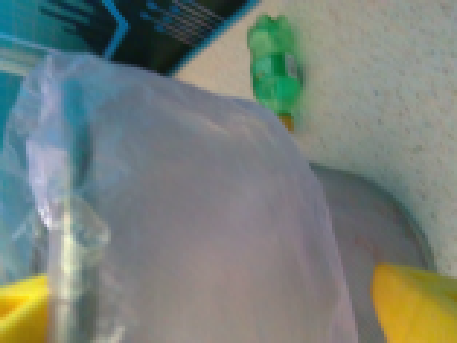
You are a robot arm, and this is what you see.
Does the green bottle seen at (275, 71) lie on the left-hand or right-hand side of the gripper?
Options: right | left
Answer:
right
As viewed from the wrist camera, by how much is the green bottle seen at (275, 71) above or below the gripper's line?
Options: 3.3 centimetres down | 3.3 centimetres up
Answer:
3.3 centimetres up
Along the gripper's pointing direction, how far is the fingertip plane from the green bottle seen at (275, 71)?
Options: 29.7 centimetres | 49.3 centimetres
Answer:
29.7 centimetres
